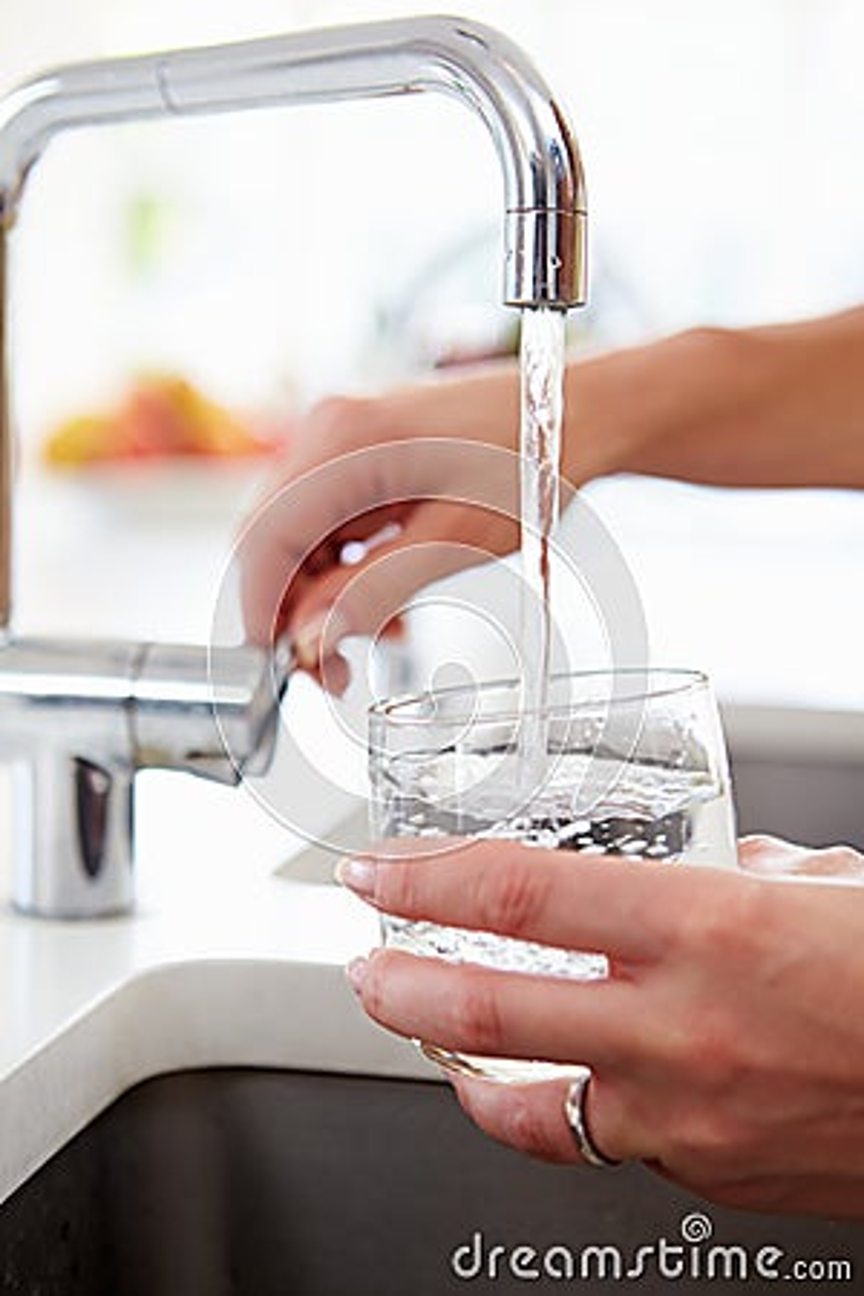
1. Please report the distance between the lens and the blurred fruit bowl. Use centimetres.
Maybe 340 centimeters.
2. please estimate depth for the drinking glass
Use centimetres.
75 centimeters.
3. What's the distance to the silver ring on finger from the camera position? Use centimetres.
The depth is 73 centimeters.
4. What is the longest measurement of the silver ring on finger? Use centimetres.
I make the silver ring on finger about 2 centimeters.
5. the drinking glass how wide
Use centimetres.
9 centimeters
